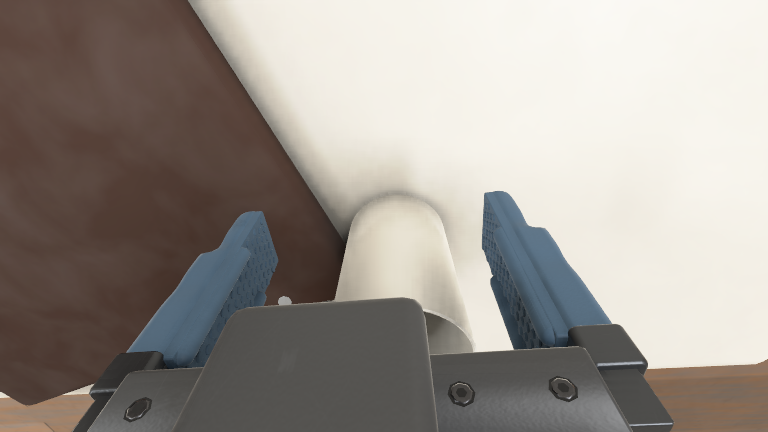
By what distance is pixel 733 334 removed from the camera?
11.32 inches

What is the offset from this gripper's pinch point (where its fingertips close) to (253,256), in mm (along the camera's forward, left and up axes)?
(-17, 48, -11)

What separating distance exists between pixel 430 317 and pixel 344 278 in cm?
6.6

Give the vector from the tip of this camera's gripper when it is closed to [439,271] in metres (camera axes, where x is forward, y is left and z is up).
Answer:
(0.009, -0.030, -0.021)

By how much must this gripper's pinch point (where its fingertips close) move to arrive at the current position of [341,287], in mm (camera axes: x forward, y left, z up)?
(13, 17, -29)

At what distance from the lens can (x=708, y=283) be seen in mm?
260

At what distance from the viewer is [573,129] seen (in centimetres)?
20.3

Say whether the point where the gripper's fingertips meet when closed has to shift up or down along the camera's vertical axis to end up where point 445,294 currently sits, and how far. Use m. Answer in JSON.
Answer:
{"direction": "down", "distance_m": 0.029}

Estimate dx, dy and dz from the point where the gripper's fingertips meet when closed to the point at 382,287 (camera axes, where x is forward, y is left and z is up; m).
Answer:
(-0.008, -0.003, -0.025)

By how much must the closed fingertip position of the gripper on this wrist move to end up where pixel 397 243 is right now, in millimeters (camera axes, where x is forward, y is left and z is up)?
(19, -11, -8)

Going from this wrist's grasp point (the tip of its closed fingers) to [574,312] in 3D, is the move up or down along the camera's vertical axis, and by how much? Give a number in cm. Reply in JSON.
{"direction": "down", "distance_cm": 1.9}

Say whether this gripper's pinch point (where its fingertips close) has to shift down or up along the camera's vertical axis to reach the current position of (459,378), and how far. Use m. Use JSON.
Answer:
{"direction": "down", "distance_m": 0.025}

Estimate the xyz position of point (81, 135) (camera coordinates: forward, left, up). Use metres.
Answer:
(0.191, 0.163, 0.043)

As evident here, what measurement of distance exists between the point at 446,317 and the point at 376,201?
0.099 m

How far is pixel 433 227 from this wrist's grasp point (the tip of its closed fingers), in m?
0.056

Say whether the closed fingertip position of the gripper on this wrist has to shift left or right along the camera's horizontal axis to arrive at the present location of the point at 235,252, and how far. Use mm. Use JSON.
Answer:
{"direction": "left", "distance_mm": 50}

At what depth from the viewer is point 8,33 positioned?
6.51 inches

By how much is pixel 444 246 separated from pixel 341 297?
66 millimetres

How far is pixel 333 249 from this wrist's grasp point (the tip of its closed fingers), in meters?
0.078

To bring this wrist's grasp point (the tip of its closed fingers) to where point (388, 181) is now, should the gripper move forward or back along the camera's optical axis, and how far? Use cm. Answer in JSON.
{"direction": "forward", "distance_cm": 6.3}
